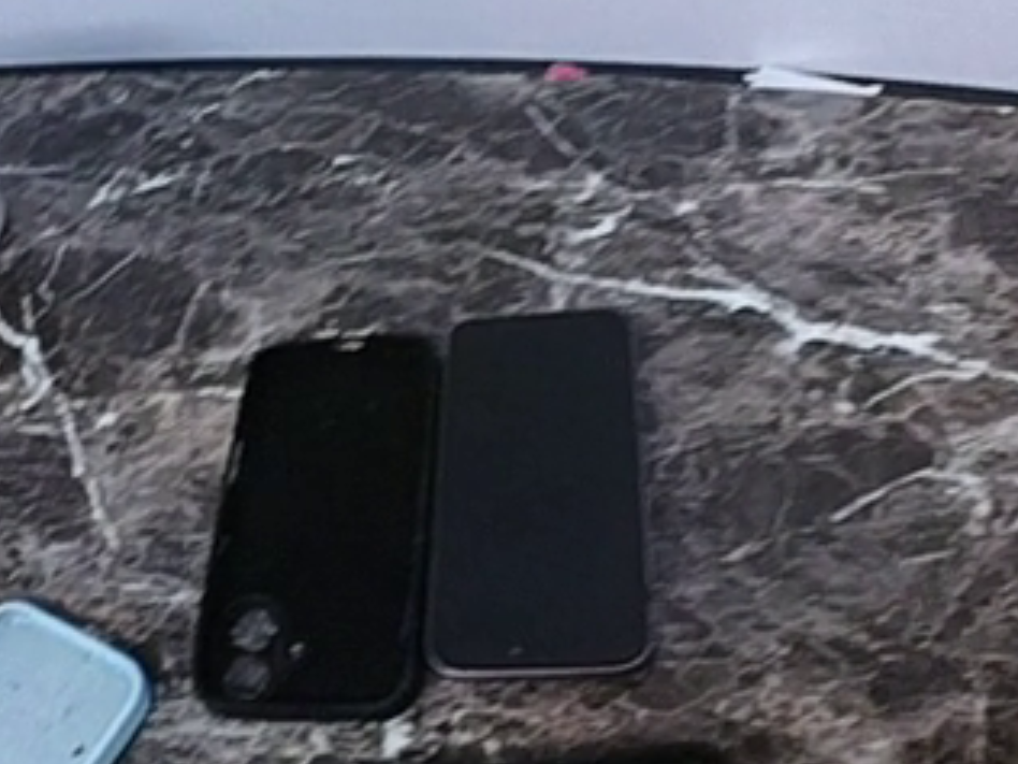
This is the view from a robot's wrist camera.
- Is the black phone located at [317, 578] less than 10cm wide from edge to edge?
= yep
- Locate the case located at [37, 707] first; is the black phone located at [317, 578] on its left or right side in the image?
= right
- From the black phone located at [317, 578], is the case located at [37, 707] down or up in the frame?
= down
